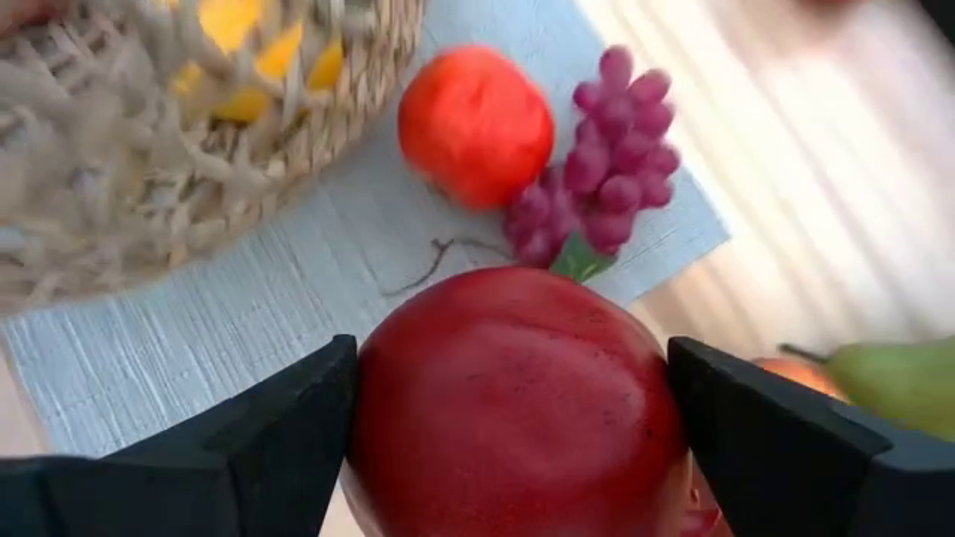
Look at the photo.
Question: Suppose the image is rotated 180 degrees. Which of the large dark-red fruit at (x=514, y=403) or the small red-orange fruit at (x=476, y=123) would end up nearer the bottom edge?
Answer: The small red-orange fruit.

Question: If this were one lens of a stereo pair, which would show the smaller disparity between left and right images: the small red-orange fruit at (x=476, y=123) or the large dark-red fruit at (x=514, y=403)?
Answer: The small red-orange fruit.

